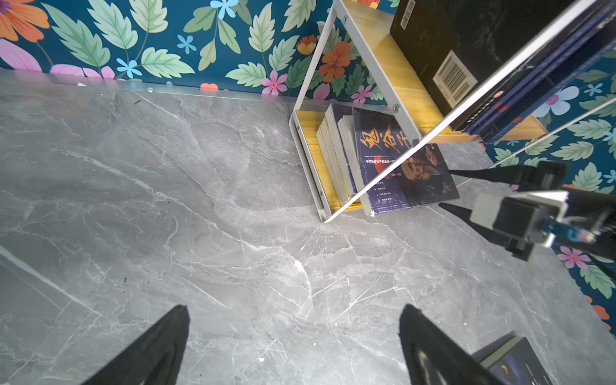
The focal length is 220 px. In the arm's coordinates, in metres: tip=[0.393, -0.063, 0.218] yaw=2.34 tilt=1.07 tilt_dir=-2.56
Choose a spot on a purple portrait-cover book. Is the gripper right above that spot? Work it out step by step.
Purple portrait-cover book: pixel (420, 183)
Going straight down, the gripper lands at: (238, 335)
Offset right in the image ≈ 0.254 m
Offset up in the image ≈ 0.196 m
Image right, in the arm's axes = (cos(yaw), sin(yaw)) = (cos(2.34), sin(2.34)) = (-0.696, 0.718)
Image up, in the arm's axes = (-sin(yaw), cos(yaw)) = (-0.718, -0.696)
Move = offset right · image right + offset up · image up = 0.254 · (-0.696, 0.718) + 0.196 · (-0.718, -0.696) = (-0.318, 0.046) m
New position = tip + move = (0.393, -0.063) + (-0.318, 0.046) = (0.075, -0.017) m
Distance to move = √((-0.318)² + 0.046²) = 0.321 m
Lined up (within 0.02 m)? 0.321 ≥ 0.02, so no
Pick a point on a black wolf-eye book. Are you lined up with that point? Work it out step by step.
Black wolf-eye book: pixel (456, 39)
Going straight down, the gripper lands at: (238, 335)
Offset right in the image ≈ 0.126 m
Offset up in the image ≈ 0.197 m
Image right, in the arm's axes = (cos(yaw), sin(yaw)) = (cos(2.34), sin(2.34)) = (-0.696, 0.718)
Image up, in the arm's axes = (-sin(yaw), cos(yaw)) = (-0.718, -0.696)
Move = offset right · image right + offset up · image up = 0.126 · (-0.696, 0.718) + 0.197 · (-0.718, -0.696) = (-0.229, -0.047) m
New position = tip + move = (0.393, -0.063) + (-0.229, -0.047) = (0.164, -0.110) m
Distance to move = √((-0.229)² + (-0.047)²) = 0.234 m
Lined up (within 0.02 m)? 0.234 ≥ 0.02, so no
